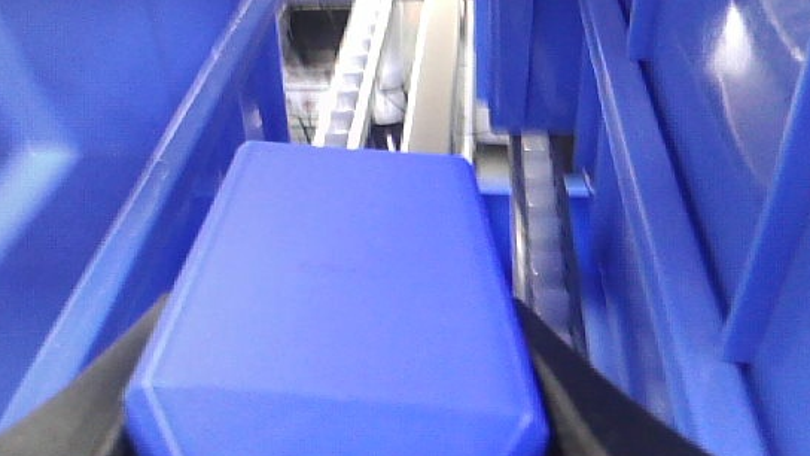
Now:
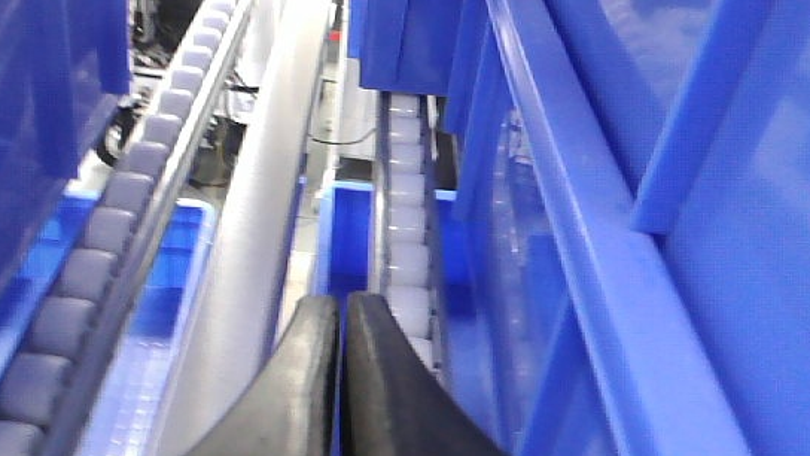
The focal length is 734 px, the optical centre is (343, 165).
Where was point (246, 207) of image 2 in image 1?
hidden
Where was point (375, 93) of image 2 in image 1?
[507, 133]
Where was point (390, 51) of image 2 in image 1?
[517, 100]
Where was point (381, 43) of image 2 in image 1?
[508, 95]
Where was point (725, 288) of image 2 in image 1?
[787, 425]
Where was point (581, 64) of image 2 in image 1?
[684, 176]
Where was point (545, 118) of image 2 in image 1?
[650, 243]
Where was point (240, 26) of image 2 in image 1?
[376, 76]
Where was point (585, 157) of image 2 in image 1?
[684, 285]
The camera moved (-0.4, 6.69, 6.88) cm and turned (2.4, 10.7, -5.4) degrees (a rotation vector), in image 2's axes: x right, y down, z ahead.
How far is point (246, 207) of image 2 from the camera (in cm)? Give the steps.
In image 1: hidden, so can't triangulate
Depth by eye ≈ 40.4 cm
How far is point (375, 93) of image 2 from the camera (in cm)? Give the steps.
In image 1: (507, 133)
Lens distortion: small
Without the rotation = (507, 133) rotated by (-2.4, -10.7, 5.4) degrees = (368, 173)
Parallax in y = 173 − 93 = 80 px
Pixels from centre = 173 − 165 = 8 px
Depth = (focal length × move down − pixels from centre × move ahead) ÷ parallax = (734 × 6.69 − 8 × 6.88) ÷ 80 = (4910.46 − 55.04) ÷ 80 = 4855.42 ÷ 80 = 60.7 cm
